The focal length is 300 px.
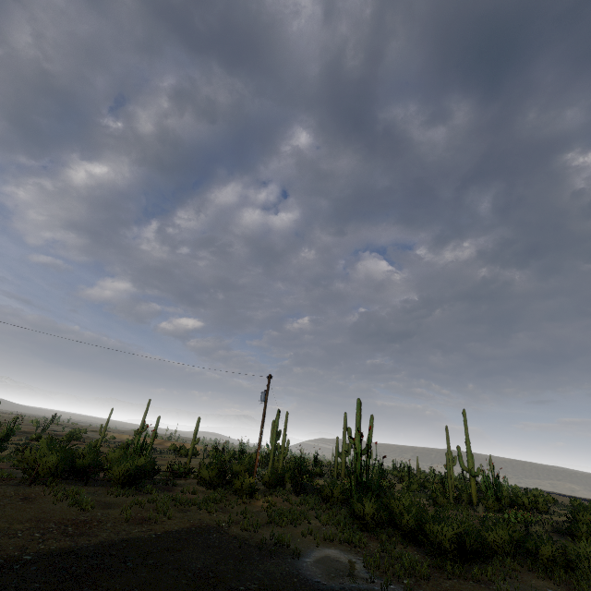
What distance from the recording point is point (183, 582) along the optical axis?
7.23m

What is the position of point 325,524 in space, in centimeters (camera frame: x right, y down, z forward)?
(157, 1201, 1546)

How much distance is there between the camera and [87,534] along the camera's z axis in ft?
31.8

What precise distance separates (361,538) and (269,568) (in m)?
6.41

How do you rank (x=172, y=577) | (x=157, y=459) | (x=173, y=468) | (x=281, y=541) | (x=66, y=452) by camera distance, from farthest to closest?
(x=157, y=459), (x=173, y=468), (x=66, y=452), (x=281, y=541), (x=172, y=577)

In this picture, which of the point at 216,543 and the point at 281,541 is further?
the point at 281,541

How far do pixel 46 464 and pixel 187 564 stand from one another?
37.5ft

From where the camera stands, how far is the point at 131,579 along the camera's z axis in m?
6.95

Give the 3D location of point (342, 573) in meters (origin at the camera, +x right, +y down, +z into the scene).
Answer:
(1.50, 8.94, 9.49)

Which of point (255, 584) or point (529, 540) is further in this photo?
point (529, 540)

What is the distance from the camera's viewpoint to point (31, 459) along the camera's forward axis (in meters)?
15.6

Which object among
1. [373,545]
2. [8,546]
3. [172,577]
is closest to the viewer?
[172,577]

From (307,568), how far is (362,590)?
1904mm

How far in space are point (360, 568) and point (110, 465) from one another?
15.7m

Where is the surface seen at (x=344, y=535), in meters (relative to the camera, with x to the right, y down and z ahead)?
(2.18, 10.59, 13.05)

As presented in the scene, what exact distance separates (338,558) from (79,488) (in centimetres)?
1303

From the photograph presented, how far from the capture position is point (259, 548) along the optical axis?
1045cm

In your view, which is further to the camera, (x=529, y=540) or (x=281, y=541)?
(x=529, y=540)

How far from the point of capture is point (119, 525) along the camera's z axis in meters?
11.0

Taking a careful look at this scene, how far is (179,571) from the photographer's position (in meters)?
7.73

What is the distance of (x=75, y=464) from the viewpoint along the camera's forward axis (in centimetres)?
1703

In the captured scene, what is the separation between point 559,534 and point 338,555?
76.4ft

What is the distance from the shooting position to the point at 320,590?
26.5 feet
